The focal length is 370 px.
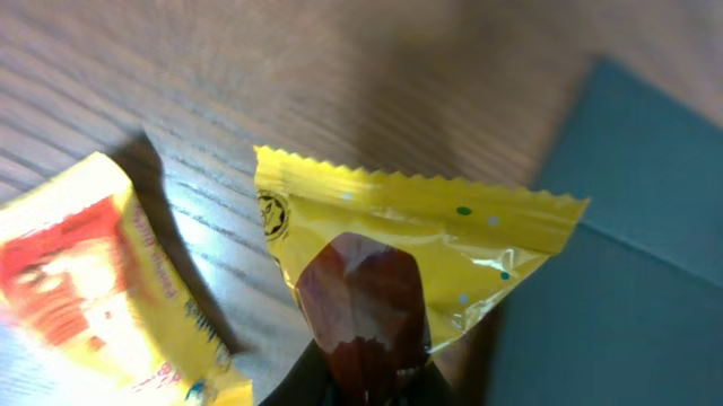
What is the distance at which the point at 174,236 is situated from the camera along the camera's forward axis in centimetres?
16.3

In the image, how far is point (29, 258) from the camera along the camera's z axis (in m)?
0.13

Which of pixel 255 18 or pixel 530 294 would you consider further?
pixel 530 294

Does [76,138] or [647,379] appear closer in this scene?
[76,138]

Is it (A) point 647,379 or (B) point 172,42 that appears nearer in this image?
(B) point 172,42

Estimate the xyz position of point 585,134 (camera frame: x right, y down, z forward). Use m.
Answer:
(0.113, -0.035, 0.185)

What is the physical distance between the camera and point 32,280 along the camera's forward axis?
12.9 centimetres

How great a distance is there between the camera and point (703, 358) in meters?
0.22

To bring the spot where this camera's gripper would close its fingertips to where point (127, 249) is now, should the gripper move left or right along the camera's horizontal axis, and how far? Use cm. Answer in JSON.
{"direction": "left", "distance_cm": 8.9}

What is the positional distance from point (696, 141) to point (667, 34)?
0.06 metres

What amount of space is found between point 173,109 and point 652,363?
0.943 ft

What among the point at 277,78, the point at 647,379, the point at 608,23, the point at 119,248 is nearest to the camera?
the point at 119,248

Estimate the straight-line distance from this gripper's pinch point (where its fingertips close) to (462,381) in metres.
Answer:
0.14

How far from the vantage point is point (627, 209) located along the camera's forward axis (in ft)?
0.65

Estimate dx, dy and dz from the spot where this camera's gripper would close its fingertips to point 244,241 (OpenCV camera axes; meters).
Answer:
(-0.054, -0.016, 0.074)

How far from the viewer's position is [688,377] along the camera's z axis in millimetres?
219

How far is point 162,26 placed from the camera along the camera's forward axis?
0.14 meters

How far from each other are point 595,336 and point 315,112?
19.5cm

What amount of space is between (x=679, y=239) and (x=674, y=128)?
65mm

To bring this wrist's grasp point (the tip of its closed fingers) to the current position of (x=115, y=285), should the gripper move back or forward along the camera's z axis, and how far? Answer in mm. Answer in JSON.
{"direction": "forward", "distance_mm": 39}

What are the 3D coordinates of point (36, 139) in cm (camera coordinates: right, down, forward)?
(-13.1, -2.6, 14.5)

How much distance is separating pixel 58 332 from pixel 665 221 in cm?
29.3

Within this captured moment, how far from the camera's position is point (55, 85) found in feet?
0.47

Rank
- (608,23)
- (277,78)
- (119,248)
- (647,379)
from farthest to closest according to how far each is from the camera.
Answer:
1. (647,379)
2. (608,23)
3. (277,78)
4. (119,248)

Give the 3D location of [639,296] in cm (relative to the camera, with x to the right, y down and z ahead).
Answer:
(15.5, 5.2, 20.4)

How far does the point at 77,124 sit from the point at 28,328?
78mm

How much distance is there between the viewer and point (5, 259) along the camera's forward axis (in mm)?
129
